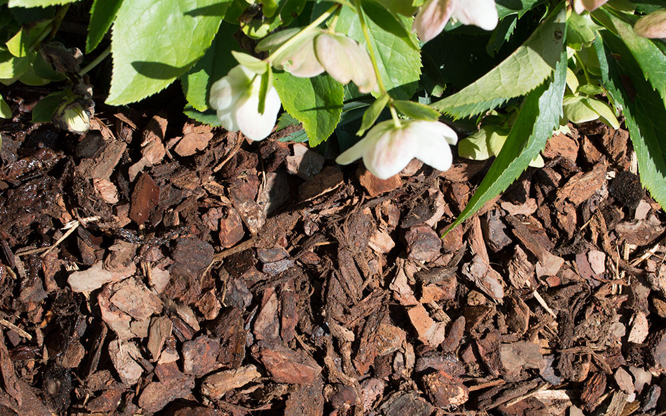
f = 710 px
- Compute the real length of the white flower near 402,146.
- Estimated 5.1 cm.
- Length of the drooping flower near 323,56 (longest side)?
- Roughly 4.7 cm.
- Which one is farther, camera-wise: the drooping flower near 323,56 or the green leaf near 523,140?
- The green leaf is the farther one.
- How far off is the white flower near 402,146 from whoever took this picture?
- 28.7 cm from the camera.
